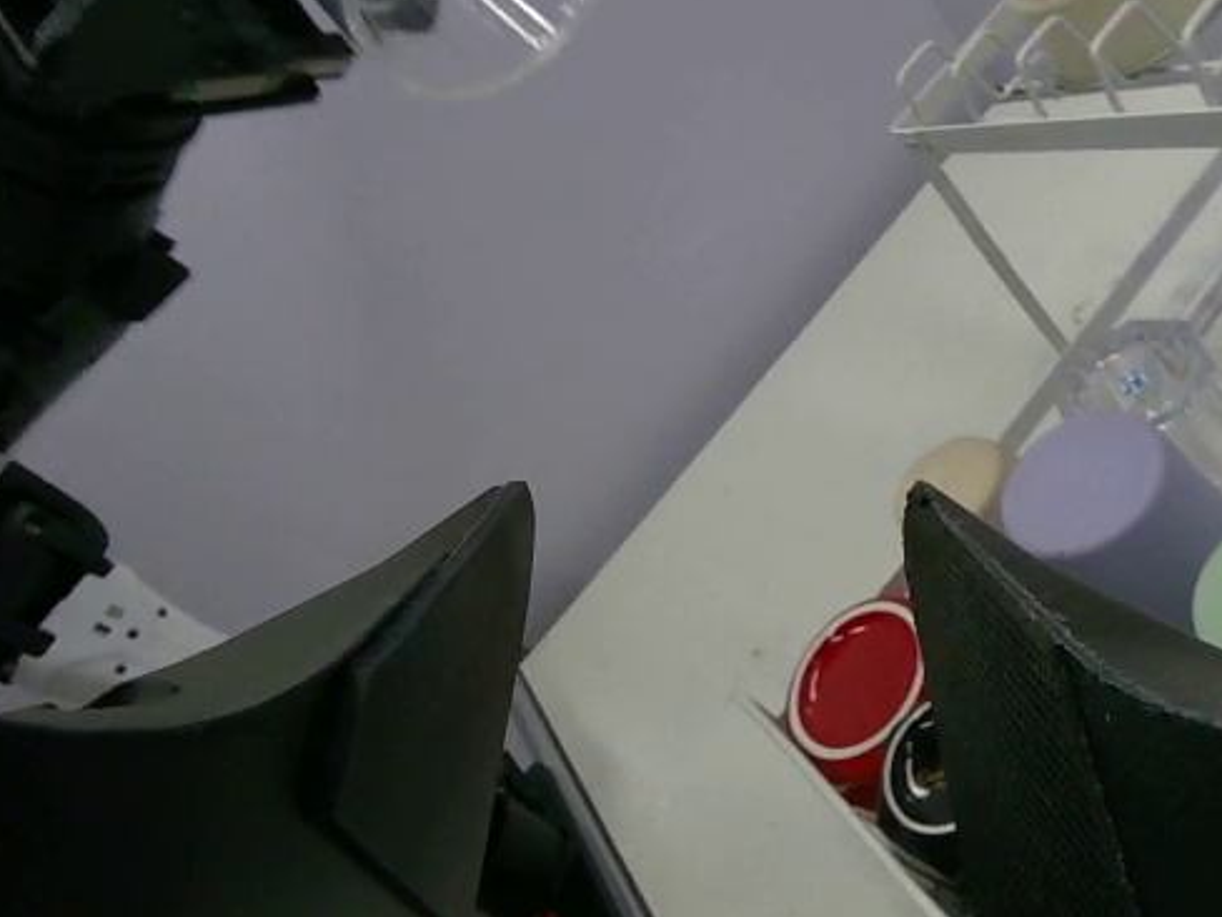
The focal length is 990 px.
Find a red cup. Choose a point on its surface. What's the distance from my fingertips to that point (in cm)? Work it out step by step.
Where the fingertips would meet: pixel (714, 475), depth: about 14.9 cm
Red cup: pixel (857, 690), depth: about 39.1 cm
Ahead = object depth - fingertip depth = 39.1 - 14.9 = 24.2 cm
Right of the fingertips: about 5.5 cm
Down from the fingertips: about 11.5 cm
Total distance = sqrt(ahead^2 + right^2 + down^2) = sqrt(24.2^2 + 5.5^2 + 11.5^2) = 27.4 cm
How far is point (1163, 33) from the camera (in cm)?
35.3
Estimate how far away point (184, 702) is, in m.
0.063
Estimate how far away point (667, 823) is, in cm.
60.5
